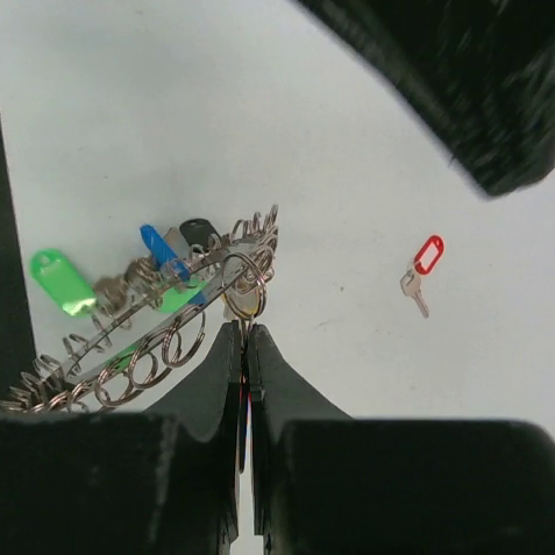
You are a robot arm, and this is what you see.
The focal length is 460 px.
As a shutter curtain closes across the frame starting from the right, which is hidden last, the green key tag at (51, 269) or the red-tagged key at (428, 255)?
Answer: the green key tag
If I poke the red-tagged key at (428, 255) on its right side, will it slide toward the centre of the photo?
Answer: yes
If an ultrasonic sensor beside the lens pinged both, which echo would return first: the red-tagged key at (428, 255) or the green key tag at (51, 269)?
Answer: the green key tag
